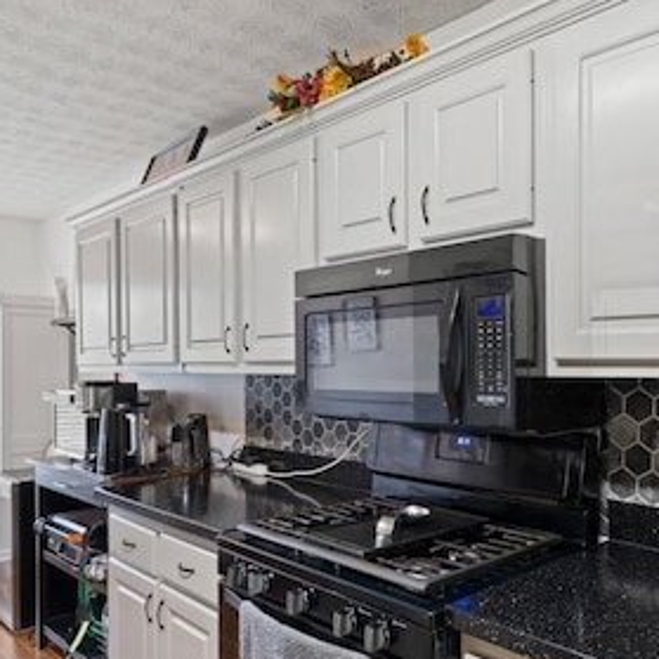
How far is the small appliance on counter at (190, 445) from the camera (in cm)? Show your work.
Opposite edges: (190, 414), (190, 470)
Physical size ≈ 24.8 cm
Size in pixels = 470 − 414 = 56 px
Focal length ≈ 670 px
Depth = focal length × physical size ÷ size in pixels = 670 × 24.8 ÷ 56 = 296.7 cm
